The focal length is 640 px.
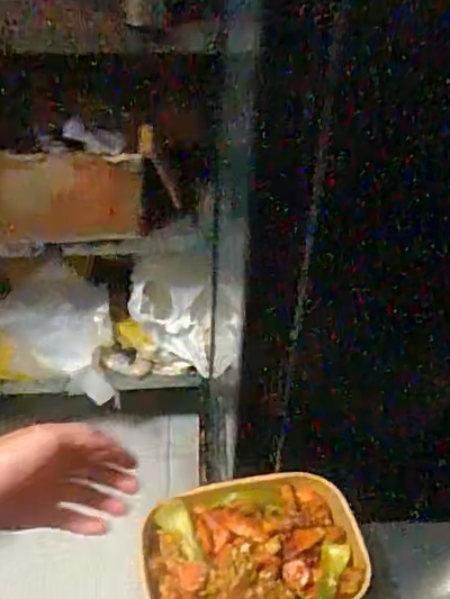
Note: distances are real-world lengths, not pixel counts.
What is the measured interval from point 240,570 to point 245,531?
0.124ft

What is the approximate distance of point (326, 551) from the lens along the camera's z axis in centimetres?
50.9

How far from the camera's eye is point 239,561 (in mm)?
484

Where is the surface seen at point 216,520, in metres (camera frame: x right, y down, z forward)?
(-0.007, 0.184, 0.520)

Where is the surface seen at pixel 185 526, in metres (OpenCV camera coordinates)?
(-0.032, 0.185, 0.510)

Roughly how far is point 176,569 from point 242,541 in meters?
0.057

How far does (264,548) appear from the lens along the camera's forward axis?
499 millimetres

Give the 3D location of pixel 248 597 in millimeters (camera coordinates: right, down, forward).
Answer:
(17, 221, 464)

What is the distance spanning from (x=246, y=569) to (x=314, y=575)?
55mm

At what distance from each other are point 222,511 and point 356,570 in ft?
0.378

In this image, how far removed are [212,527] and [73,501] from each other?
0.437ft

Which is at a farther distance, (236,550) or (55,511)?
(55,511)

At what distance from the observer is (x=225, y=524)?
1.697 feet

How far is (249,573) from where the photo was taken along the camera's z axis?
1.561 ft

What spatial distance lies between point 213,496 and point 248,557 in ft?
0.211

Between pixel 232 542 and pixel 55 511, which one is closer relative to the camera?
pixel 232 542

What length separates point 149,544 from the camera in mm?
509

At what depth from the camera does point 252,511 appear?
1.730ft

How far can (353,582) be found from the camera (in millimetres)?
477

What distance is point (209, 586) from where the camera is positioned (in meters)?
0.474
